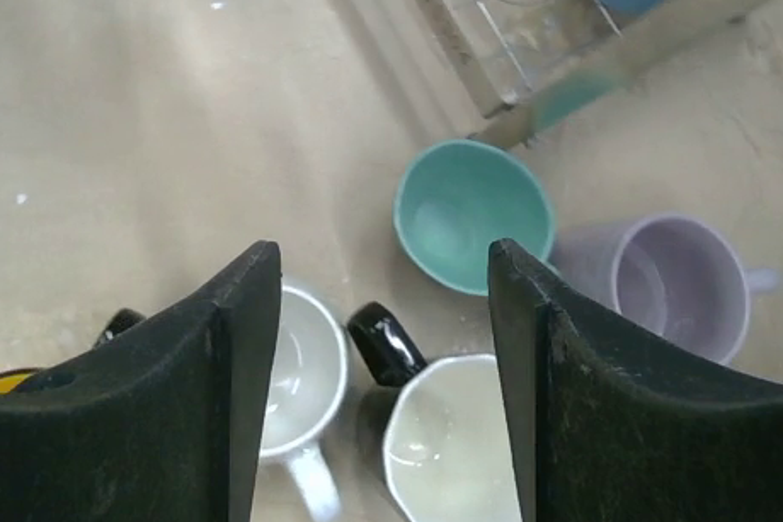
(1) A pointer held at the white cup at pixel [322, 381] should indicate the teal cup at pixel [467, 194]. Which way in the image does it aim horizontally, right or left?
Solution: right
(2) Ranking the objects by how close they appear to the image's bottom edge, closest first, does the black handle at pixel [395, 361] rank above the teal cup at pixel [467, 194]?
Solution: yes
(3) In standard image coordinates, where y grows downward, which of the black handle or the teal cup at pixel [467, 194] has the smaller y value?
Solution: the teal cup
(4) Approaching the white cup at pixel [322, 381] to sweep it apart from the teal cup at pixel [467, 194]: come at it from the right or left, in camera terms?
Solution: right
